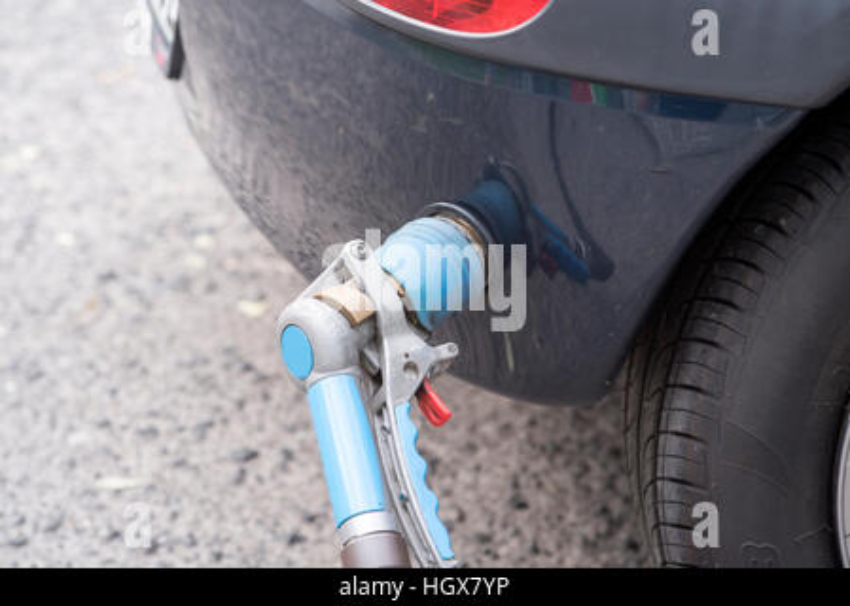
Along the camera's viewing axis, the fuel nozzle near (381, 379) is 1.2 metres out.
